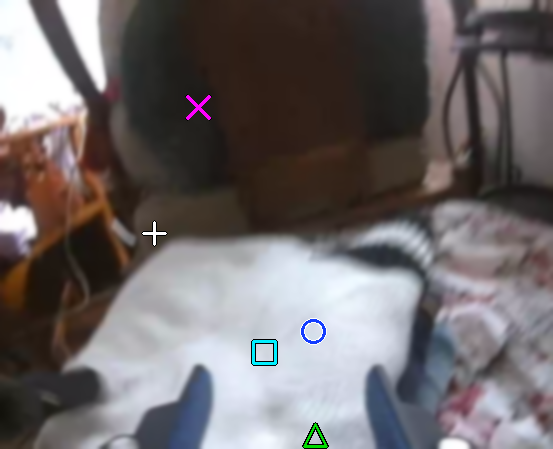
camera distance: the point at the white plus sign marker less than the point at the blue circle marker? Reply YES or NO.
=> NO
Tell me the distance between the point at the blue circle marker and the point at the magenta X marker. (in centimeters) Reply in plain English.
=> 34.7 centimeters
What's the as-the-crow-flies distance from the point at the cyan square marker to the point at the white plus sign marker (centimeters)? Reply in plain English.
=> Estimated: 38.5 centimeters.
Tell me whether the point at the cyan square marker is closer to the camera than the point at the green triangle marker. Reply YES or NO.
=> NO
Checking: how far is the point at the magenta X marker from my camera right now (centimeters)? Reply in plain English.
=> Estimated at 44.4 centimeters.
